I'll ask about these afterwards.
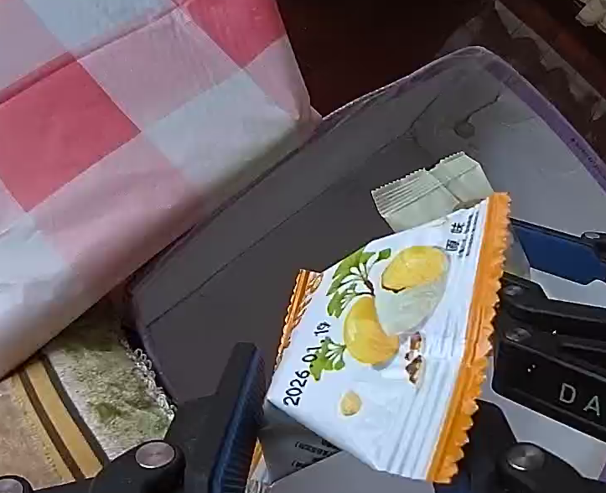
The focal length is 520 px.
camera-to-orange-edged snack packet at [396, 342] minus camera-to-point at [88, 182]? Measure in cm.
-8.5
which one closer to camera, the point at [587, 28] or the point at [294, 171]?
point at [294, 171]
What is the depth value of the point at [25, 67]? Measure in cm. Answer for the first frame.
18.7
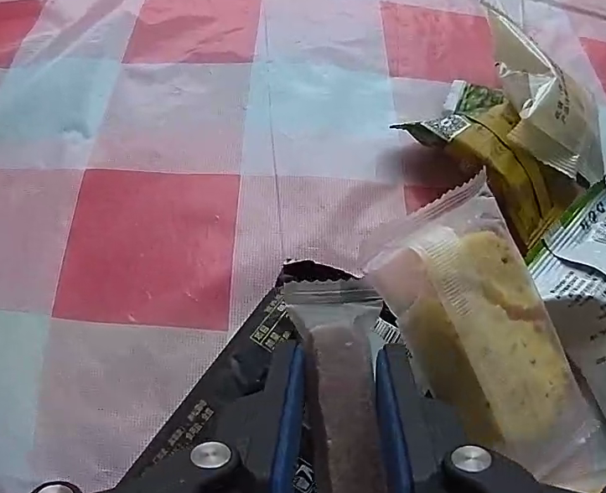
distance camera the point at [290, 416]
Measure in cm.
9.3
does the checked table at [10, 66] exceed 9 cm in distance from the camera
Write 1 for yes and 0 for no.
1
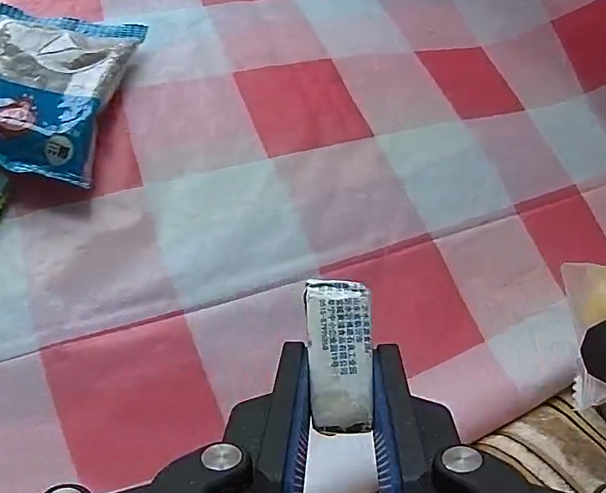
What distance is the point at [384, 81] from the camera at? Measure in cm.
26.8
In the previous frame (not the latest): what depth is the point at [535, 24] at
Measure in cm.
23.6
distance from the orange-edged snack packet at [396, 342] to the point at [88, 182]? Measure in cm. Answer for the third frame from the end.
13.5
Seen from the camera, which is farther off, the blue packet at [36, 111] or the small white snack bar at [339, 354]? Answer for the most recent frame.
blue packet
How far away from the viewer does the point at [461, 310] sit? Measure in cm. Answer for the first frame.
8.8
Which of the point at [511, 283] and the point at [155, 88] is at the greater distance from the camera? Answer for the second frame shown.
point at [155, 88]
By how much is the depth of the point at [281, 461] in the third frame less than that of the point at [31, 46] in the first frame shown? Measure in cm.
11.0
